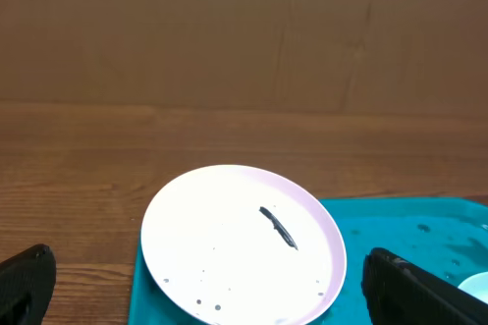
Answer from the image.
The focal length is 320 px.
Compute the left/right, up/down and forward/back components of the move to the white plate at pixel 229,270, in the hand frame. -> Move the gripper 1.8 cm to the right, 14.9 cm down and 13.6 cm forward.
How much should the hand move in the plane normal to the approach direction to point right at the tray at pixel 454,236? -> The in-plane displacement from the gripper axis to the tray at pixel 454,236 amounts to 26.7 cm to the right and 16.4 cm down.
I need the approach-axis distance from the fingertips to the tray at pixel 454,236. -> 19.7 cm or so.
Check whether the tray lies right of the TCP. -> Yes
